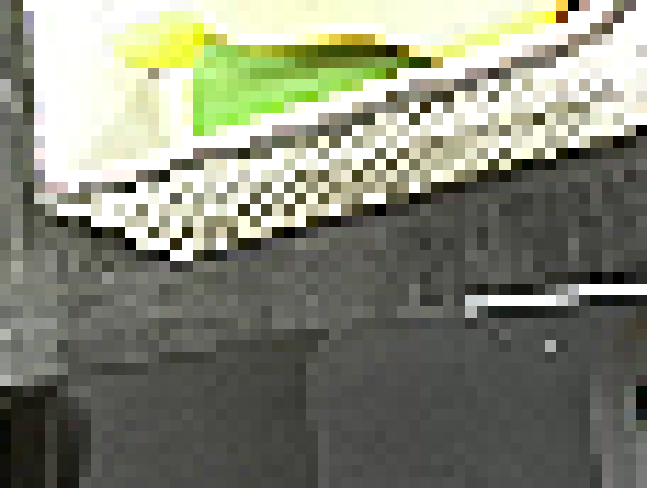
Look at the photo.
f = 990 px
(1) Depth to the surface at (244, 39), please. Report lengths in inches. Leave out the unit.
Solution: 24.4
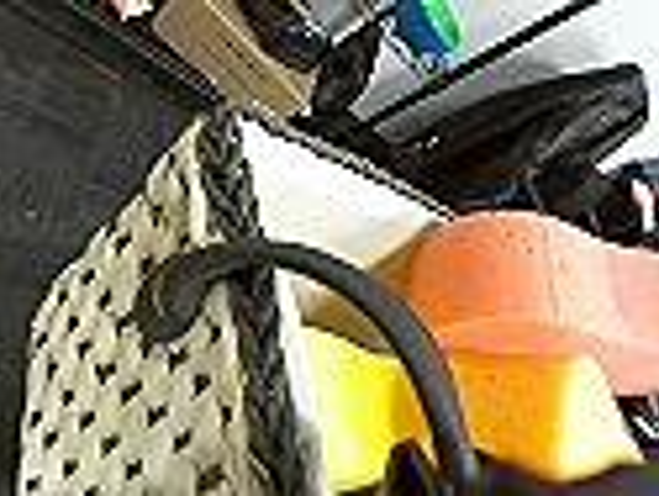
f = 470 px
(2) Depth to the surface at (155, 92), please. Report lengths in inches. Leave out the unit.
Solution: 46.7
